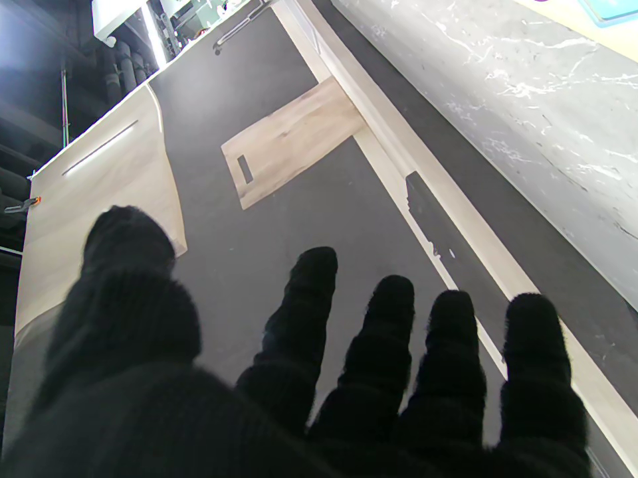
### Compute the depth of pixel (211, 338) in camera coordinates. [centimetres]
65.7

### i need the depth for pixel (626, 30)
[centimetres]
19.2

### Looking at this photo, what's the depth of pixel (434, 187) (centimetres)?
58.3

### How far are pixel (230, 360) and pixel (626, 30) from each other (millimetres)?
624

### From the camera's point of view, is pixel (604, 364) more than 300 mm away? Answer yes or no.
yes

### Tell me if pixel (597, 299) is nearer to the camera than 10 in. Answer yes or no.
no

